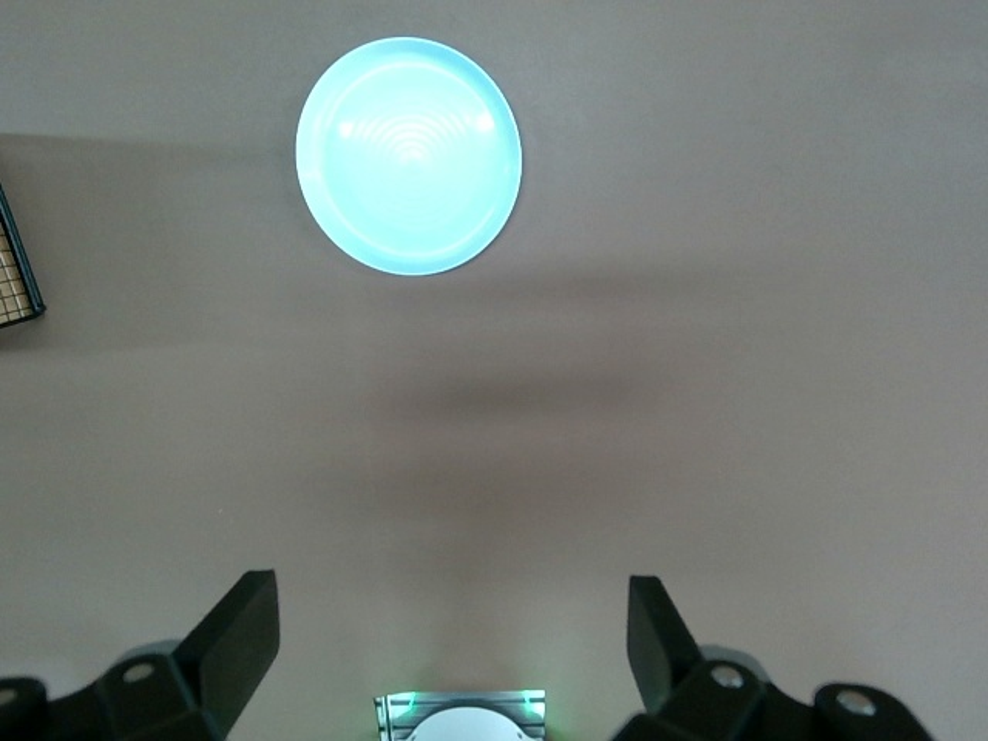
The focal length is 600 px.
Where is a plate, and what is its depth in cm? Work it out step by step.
Location: (406, 142)
Opposite edges: (409, 37), (409, 274)
Size in pixels = 274 - 37 = 237 px
True size ≈ 18.9 cm
Depth = focal length × true size / size in pixels = 600 × 18.9 / 237 = 47.8 cm
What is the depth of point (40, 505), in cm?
60.9
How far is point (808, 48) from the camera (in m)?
0.480
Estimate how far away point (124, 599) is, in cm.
64.5
